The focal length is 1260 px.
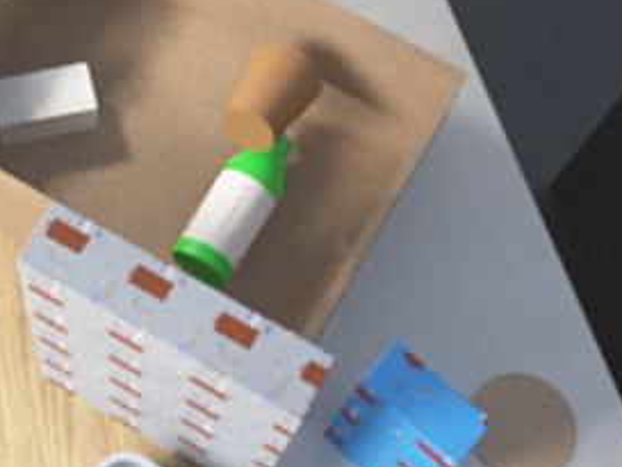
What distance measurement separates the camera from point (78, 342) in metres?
0.901

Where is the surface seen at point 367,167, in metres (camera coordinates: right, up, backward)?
(0.052, 0.062, -1.186)

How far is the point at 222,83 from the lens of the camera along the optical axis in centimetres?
119.7

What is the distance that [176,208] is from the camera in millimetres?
1144

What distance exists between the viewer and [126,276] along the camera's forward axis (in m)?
0.802

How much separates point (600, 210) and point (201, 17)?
738mm

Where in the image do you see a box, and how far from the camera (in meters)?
[165, 351], 0.805 meters

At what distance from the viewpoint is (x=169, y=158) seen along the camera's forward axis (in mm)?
1161

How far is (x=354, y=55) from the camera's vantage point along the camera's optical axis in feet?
3.763

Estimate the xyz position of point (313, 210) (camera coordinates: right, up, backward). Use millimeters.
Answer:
(1, 21, -1163)

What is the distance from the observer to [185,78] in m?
1.193

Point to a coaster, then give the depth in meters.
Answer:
(525,429), 1.116 meters

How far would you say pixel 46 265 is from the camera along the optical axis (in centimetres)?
79.7
